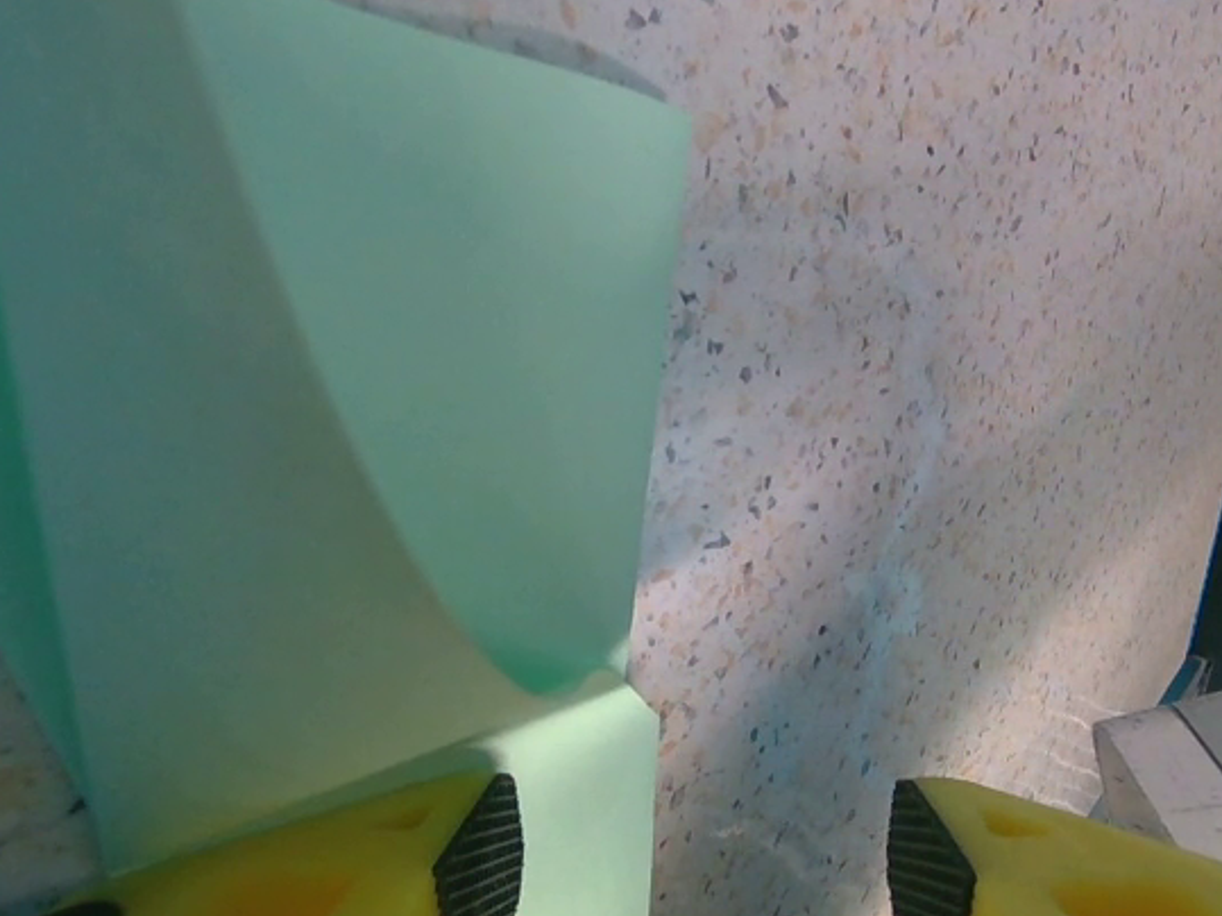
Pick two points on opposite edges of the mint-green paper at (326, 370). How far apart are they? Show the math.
Actual size ~ 6.6 cm
Edge pixels: (326, 1), (326, 794)
Apparent size = 794 - 1 = 793 px
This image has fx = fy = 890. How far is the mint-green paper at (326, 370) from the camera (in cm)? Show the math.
Distance from the camera = focal length * actual size / apparent size = 890 * 6.6 / 793 = 7.4 cm
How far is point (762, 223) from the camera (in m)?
0.110
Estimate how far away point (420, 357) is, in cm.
7.7
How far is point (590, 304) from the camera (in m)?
0.091
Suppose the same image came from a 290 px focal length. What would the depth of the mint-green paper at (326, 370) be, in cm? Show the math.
Distance from the camera = focal length * actual size / apparent size = 290 * 6.6 / 793 = 2.4 cm
